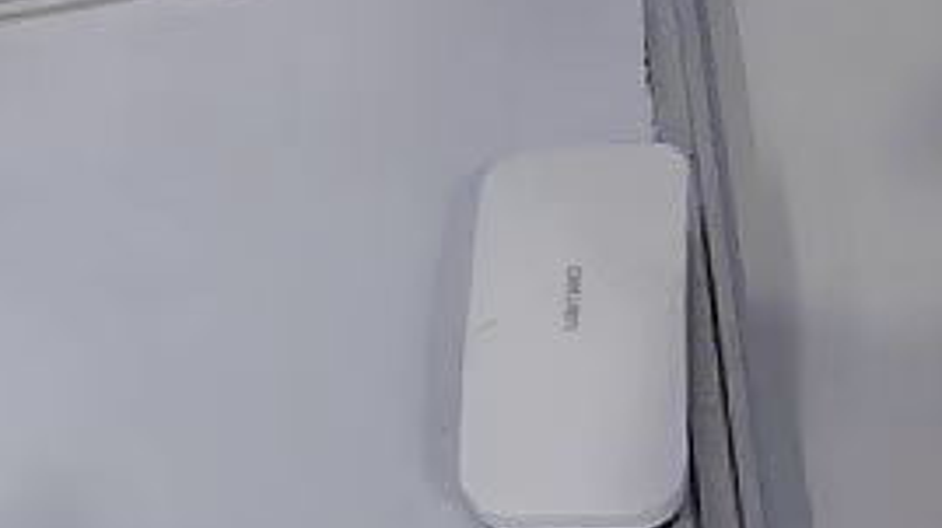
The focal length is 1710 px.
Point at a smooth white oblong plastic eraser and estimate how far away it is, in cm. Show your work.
Position in the image: (572, 396)
Endpoints: (467, 340), (684, 340)
Size in the image = 684 - 467 = 217 px
Physical size ≈ 6.1 cm
Distance = focal length × physical size / size in the image = 1710 × 6.1 / 217 = 48.1 cm
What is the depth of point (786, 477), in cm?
46.7
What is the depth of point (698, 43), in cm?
56.1
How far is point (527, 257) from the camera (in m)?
0.511
